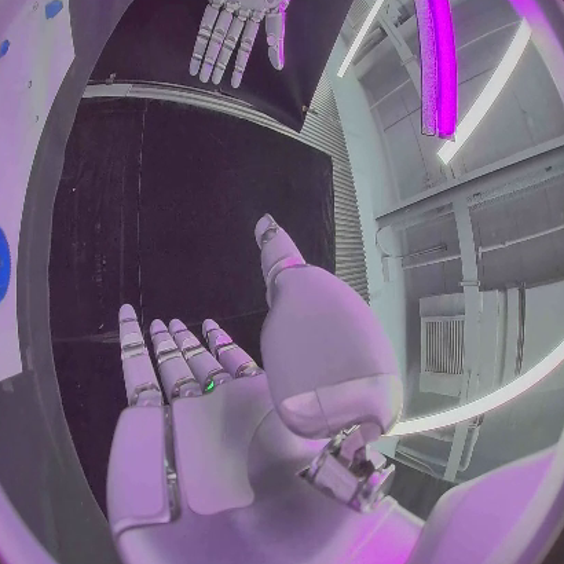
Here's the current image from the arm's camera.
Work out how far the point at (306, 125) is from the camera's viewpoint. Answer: approximately 122.1cm
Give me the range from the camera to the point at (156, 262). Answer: approximately 65.7cm
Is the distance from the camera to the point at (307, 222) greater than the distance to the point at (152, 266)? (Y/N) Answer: Y
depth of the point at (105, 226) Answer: approximately 53.3cm
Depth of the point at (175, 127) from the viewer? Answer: approximately 65.5cm
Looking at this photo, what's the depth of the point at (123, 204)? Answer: approximately 56.5cm
